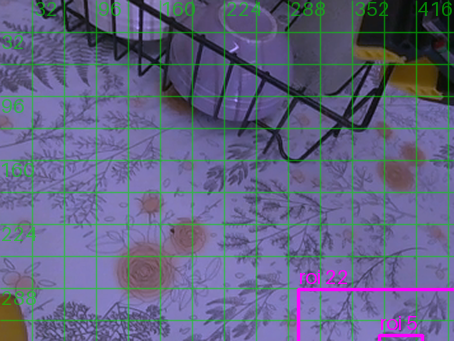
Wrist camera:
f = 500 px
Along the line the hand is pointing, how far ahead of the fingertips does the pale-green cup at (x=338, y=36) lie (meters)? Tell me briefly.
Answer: Around 0.394m forward.
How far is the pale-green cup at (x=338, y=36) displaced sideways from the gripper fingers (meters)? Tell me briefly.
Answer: Estimate: 0.072m to the right.
